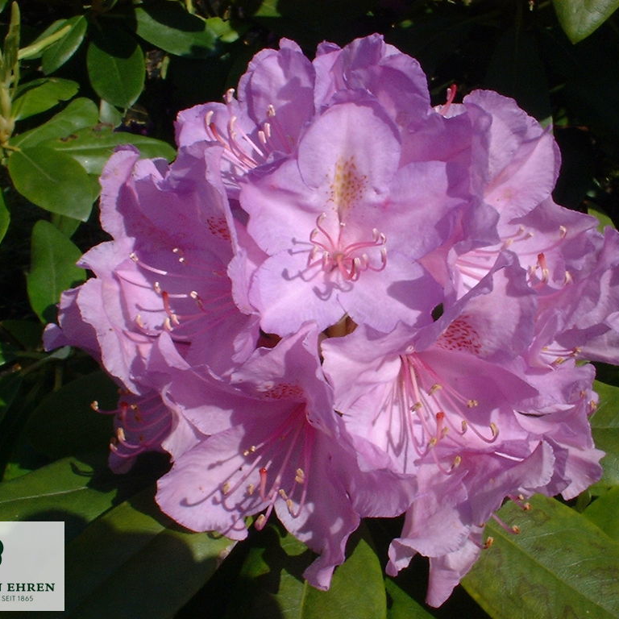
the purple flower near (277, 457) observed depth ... 11 inches
